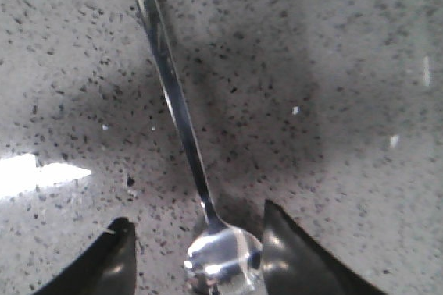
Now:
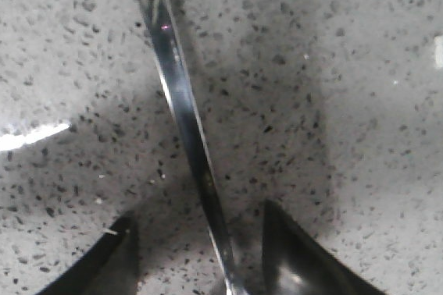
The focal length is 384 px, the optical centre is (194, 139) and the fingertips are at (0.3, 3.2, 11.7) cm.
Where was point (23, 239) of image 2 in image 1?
[43, 180]
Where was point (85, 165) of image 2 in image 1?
[92, 118]
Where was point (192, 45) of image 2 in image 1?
[172, 24]
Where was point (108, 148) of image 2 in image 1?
[110, 105]
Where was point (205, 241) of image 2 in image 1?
[188, 183]
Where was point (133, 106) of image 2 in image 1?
[128, 71]
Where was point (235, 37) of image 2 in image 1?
[204, 17]
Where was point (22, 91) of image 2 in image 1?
[45, 59]
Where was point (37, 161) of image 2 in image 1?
[55, 114]
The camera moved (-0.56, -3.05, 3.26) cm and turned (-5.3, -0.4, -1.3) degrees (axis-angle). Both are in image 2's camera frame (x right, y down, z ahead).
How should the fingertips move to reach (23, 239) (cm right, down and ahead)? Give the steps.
Match in image 1: (43, 180)
Lens distortion: small
With the camera's turn undone = (43, 180) rotated by (5.3, 0.4, 1.3) degrees = (46, 141)
Disparity in y = 141 - 239 = -98 px
Pixels from centre = 141 - 139 = 2 px
Depth = (focal length × move down - pixels from centre × move ahead) / disparity = (384 × (-3.05) - 2 × 3.26) / (-98) = (-1171.2 - 6.52) / (-98) = -1177.72 / (-98) = 12.0 cm
Right of the camera = (x - centre x) × depth / focal length = (23 - 194) × 12.0 / 384 = -5.3 cm
Down from the camera = (y - centre y) × depth / focal length = (239 - 139) × 12.0 / 384 = 3.1 cm
From the fingertips = (right, down, depth) - fingertips = (-5.3, 3.1, 12.0) - (0.3, 3.2, 11.7) = (-5.6, -0.1, 0.3) cm
Between the fingers? no
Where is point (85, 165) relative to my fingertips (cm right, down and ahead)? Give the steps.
Match in image 1: (92, 118)
Lens distortion: small
With the camera's turn undone = (92, 118) rotated by (5.3, 0.4, 1.3) degrees = (95, 80)
Disparity in y = 80 - 165 = -85 px
Pixels from centre = 80 - 139 = -59 px
Depth = (focal length × move down - pixels from centre × move ahead) / disparity = (384 × (-3.05) - (-59) × 3.26) / (-85) = (-1171.2 - (-192.34)) / (-85) = -978.86 / (-85) = 11.5 cm
Right of the camera = (x - centre x) × depth / focal length = (85 - 194) × 11.5 / 384 = -3.3 cm
Down from the camera = (y - centre y) × depth / focal length = (165 - 139) × 11.5 / 384 = 0.8 cm
From the fingertips = (right, down, depth) - fingertips = (-3.3, 0.8, 11.5) - (0.3, 3.2, 11.7) = (-3.6, -2.4, -0.2) cm
Between the fingers? no
